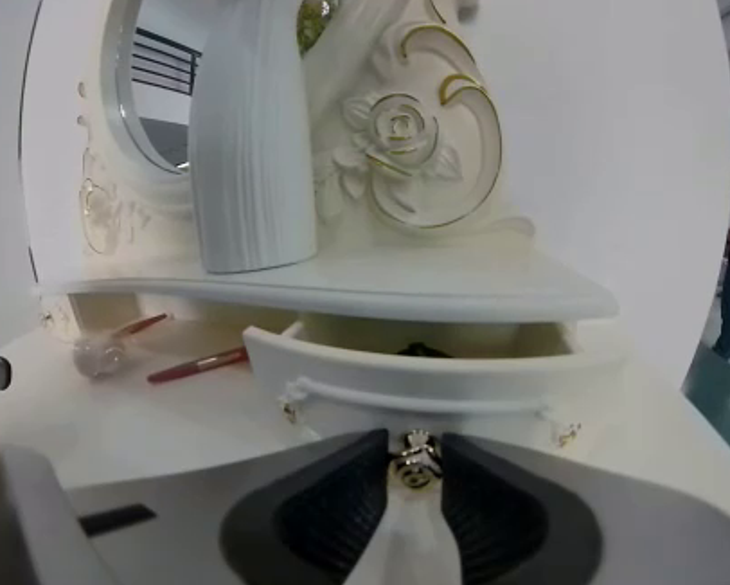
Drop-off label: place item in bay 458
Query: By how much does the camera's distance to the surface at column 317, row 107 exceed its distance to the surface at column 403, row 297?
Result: 104 millimeters
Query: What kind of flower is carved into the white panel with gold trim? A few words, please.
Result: A rose
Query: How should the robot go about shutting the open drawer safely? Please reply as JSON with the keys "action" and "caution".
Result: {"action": "push the drawer front gently and evenly until it closes", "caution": "make sure nothing is caught in the gap first"}
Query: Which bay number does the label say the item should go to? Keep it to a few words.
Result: Bay 458
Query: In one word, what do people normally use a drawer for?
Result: Storage
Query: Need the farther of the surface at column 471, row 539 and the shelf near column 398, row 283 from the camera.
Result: the shelf near column 398, row 283
